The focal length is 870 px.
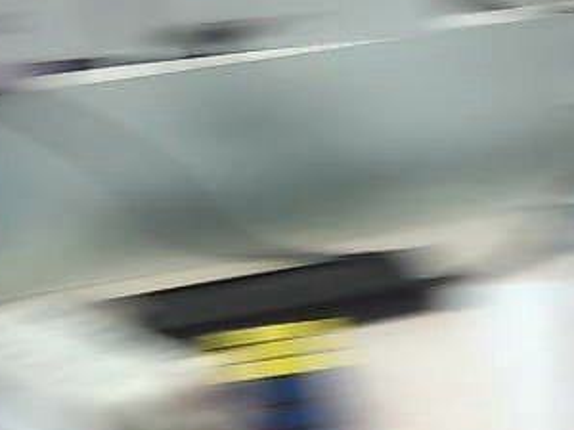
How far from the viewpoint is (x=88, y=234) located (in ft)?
2.388

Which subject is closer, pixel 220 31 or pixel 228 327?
pixel 228 327

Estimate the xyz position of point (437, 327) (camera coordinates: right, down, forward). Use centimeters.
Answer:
(10.7, 8.0, 61.1)

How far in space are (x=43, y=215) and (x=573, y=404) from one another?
0.435 metres

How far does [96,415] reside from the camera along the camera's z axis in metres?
0.489

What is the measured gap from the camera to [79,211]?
0.718m

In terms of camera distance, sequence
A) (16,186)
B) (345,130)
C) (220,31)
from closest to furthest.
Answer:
(16,186)
(345,130)
(220,31)

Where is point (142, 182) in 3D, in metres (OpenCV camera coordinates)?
(-0.118, -0.026, 0.723)

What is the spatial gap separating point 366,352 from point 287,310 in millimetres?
79

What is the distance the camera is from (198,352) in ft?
1.666

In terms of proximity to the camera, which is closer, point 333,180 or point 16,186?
point 16,186

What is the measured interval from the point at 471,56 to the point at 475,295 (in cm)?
22.0

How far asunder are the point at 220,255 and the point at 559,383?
33.5 cm

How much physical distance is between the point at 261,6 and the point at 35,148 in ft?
0.876

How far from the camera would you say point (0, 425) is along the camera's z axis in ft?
1.592

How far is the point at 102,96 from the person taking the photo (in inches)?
27.07

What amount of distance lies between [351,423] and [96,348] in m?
0.170

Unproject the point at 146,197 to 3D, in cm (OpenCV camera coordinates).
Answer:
(-11.6, -1.4, 72.9)

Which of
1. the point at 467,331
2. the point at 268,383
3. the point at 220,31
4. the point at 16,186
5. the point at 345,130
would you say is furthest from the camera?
the point at 220,31

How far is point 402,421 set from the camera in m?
0.515

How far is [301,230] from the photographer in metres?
0.777

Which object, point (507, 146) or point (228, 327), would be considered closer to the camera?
point (228, 327)

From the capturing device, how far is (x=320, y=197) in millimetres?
770
